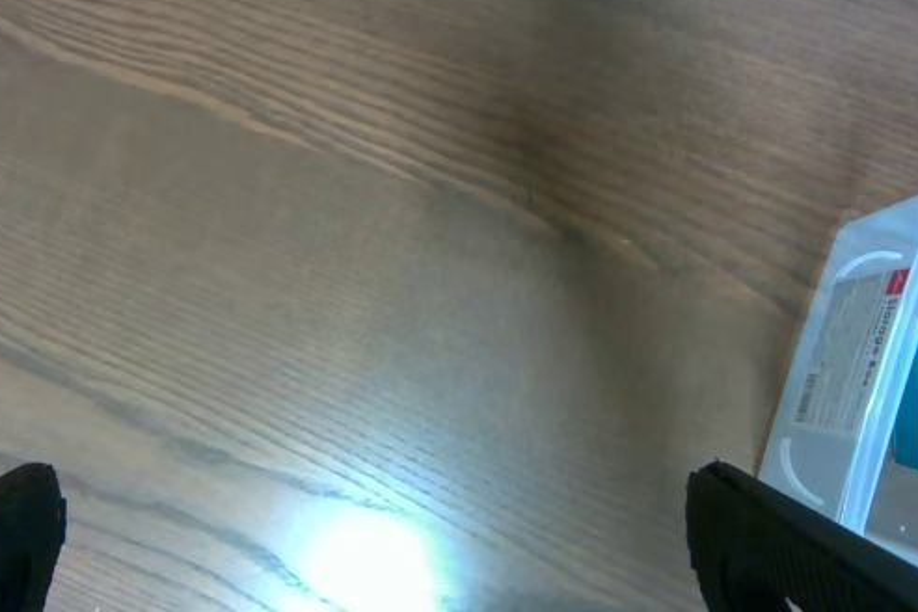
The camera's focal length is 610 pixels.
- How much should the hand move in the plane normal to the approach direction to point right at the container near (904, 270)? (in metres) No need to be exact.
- right: 0.24 m, down: 0.05 m
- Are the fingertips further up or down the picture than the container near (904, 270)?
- down
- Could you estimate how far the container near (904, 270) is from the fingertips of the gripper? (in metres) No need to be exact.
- 0.31 m
